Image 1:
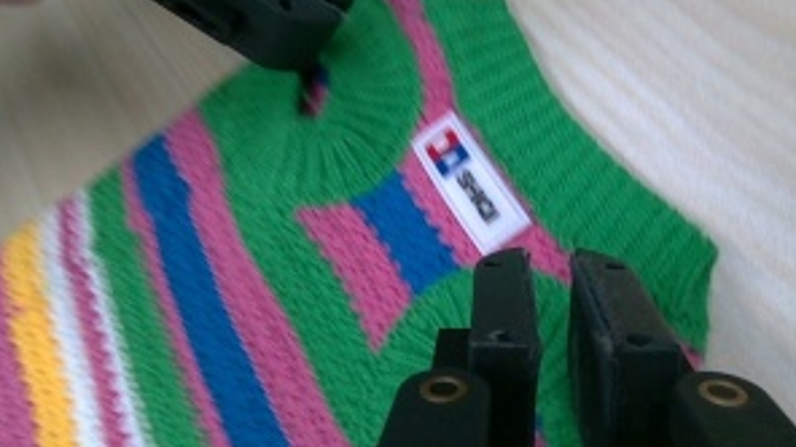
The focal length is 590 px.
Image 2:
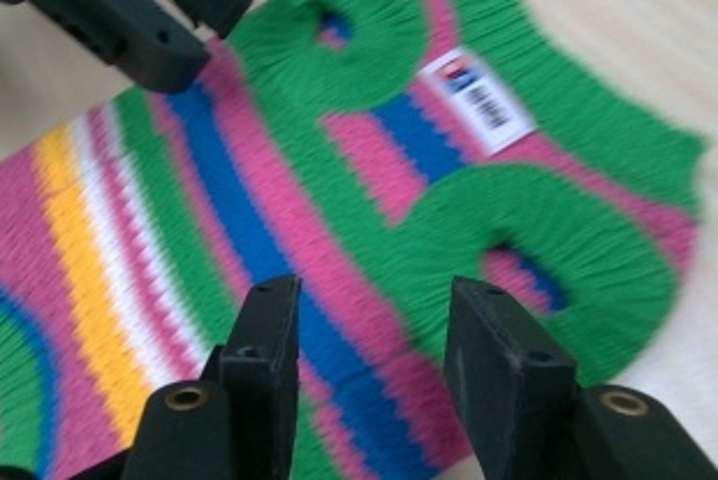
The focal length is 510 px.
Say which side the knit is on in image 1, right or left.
left
